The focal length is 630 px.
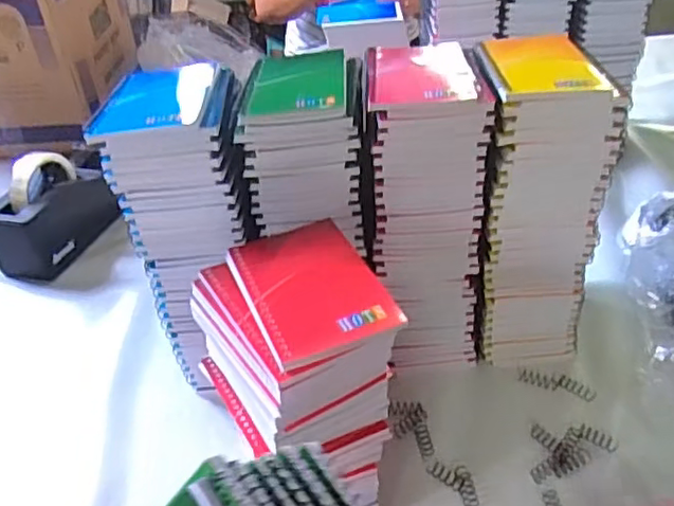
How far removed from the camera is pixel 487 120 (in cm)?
47.3

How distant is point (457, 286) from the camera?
554 millimetres

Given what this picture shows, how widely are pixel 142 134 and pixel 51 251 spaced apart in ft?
1.256

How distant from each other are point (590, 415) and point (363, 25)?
691mm

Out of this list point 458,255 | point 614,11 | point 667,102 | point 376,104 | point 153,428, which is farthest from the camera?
point 667,102

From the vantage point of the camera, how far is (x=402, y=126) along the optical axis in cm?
47.6

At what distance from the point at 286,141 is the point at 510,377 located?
31.6 cm

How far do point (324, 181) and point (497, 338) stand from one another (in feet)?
0.774

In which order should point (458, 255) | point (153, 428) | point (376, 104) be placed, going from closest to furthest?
1. point (376, 104)
2. point (458, 255)
3. point (153, 428)

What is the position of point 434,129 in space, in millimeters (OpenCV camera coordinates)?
(74, -94, 477)

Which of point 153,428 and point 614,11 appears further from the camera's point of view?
point 614,11

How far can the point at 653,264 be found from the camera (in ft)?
2.052

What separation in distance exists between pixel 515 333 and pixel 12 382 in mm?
528

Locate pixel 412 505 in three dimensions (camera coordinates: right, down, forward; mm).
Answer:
(60, 201, 500)

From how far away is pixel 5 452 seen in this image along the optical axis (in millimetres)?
608

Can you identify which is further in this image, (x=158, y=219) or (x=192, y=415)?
(x=192, y=415)

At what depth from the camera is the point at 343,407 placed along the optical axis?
397 mm

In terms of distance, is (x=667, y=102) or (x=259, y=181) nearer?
(x=259, y=181)

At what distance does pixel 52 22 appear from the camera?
93.0 centimetres

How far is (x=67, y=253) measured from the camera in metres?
0.798

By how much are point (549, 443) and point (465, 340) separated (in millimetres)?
117

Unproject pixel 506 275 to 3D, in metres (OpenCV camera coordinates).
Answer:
(0.151, 0.020, 0.557)

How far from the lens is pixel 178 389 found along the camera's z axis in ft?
2.105
